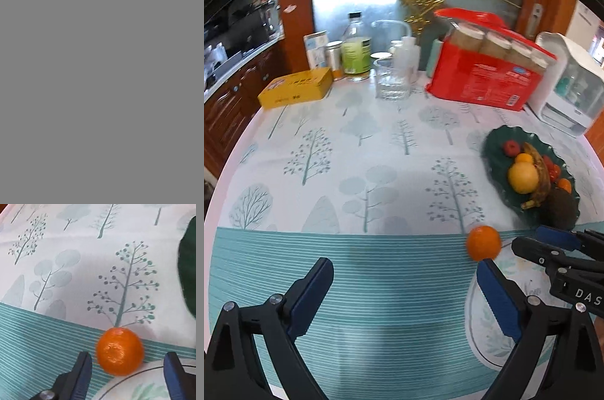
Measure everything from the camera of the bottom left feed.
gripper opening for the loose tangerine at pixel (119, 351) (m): 0.04
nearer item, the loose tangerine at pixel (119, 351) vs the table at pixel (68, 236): loose tangerine
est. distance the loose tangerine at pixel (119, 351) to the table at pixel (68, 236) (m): 0.22
